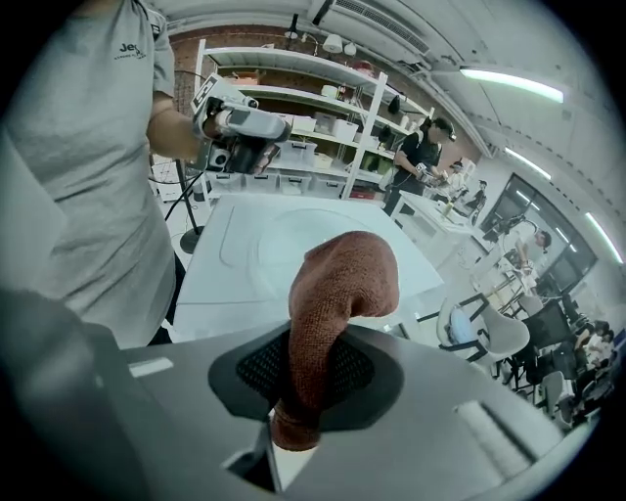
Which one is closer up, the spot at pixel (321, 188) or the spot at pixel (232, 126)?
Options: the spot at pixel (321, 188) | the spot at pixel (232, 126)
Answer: the spot at pixel (232, 126)
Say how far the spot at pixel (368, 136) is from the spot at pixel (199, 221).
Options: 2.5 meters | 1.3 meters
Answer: 2.5 meters
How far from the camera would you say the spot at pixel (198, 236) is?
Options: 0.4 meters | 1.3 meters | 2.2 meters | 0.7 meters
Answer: 1.3 meters
